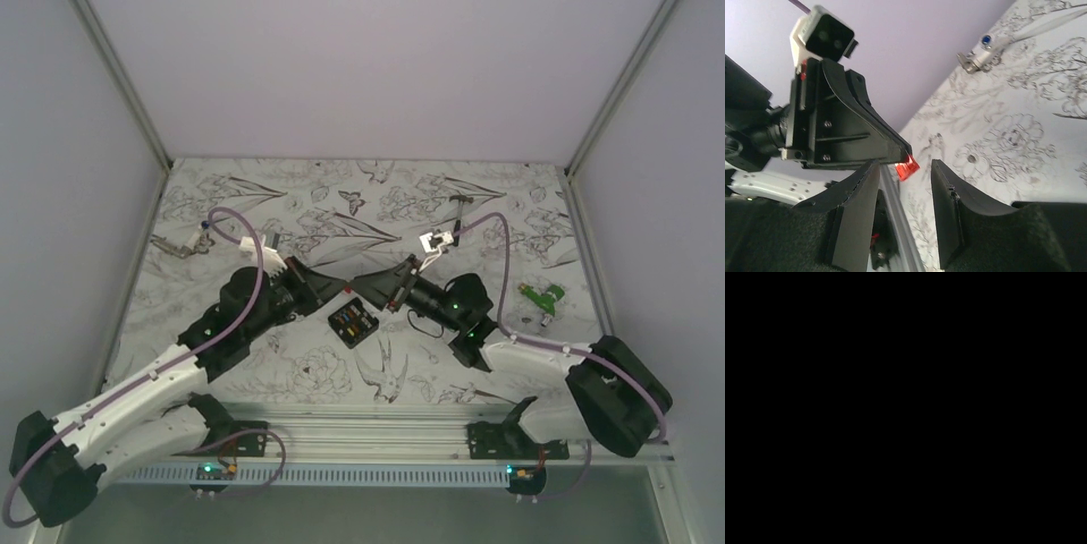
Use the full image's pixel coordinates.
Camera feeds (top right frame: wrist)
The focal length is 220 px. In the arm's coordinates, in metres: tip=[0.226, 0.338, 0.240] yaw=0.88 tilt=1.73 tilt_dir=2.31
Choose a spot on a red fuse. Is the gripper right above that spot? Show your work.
Red fuse: at (907, 167)
Spot straight below the gripper: (1042, 270)
Error right in the picture ≈ -0.005 m
Error up in the picture ≈ 0.010 m
Picture right, in the arm's axes = (cos(yaw), sin(yaw)) = (cos(0.88), sin(0.88)) = (0.637, 0.771)
Picture up, in the arm's axes = (-sin(yaw), cos(yaw)) = (-0.771, 0.637)
Move = error right × picture right + error up × picture up = -0.005 × (0.637, 0.771) + 0.010 × (-0.771, 0.637) = (-0.011, 0.003) m
Target = tip + move = (0.226, 0.338) + (-0.011, 0.003) = (0.215, 0.341) m
Distance to move = √((-0.011)² + 0.003²) = 0.011 m
Lined up (within 0.02 m)? 0.011 < 0.02, so yes
